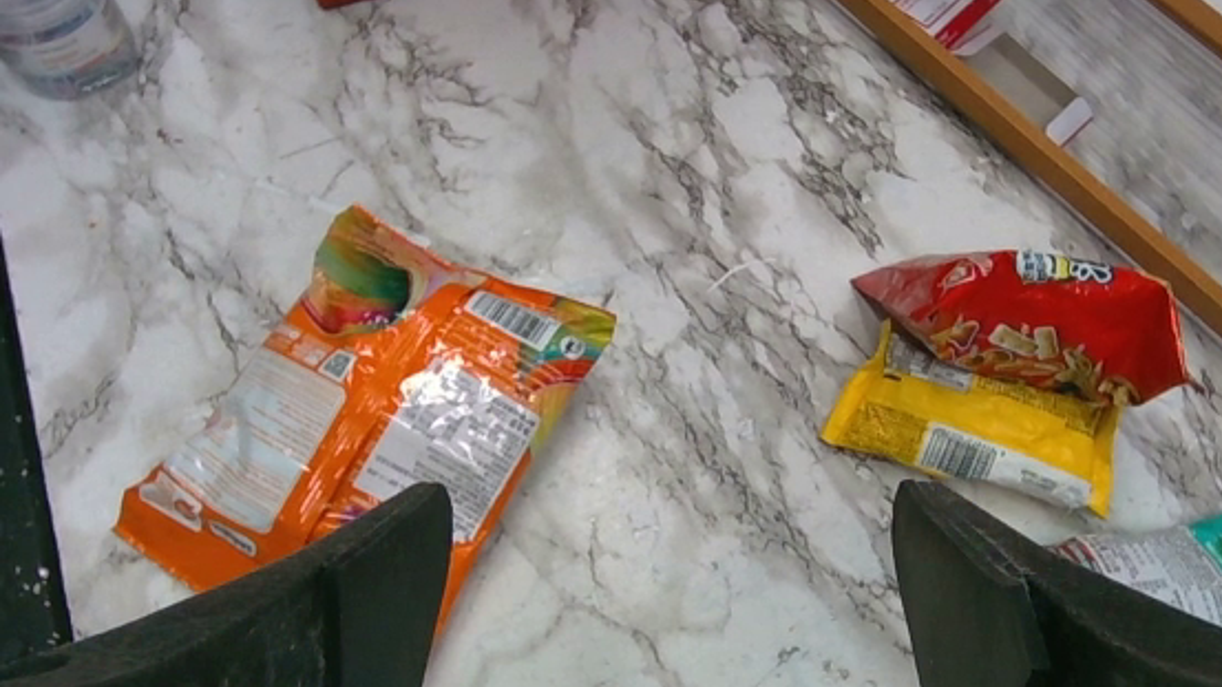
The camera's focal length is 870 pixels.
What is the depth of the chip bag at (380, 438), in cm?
35.0
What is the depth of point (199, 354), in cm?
37.5
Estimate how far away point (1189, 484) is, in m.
0.408
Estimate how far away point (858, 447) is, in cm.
38.5
